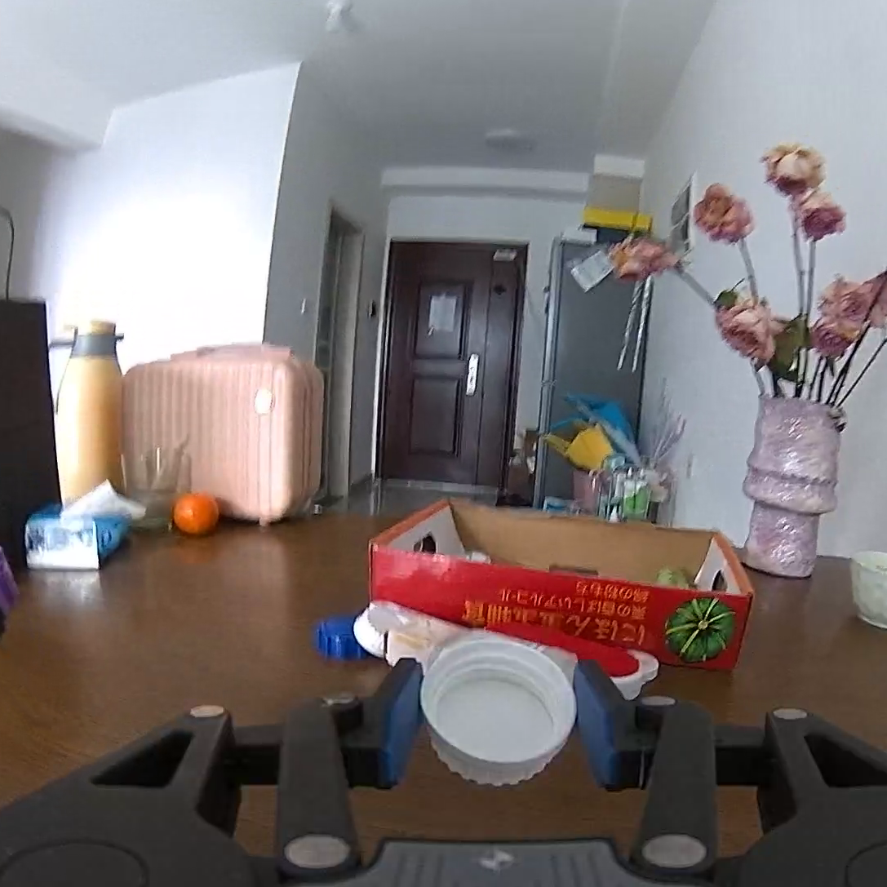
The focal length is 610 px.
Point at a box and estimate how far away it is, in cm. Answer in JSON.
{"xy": [553, 554], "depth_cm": 71.0}
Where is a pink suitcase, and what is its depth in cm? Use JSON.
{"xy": [250, 403], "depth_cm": 76.3}
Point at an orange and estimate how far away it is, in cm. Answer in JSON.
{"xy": [195, 513], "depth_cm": 72.3}
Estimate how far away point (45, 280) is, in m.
2.74
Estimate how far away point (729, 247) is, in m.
1.70
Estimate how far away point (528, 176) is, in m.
4.23
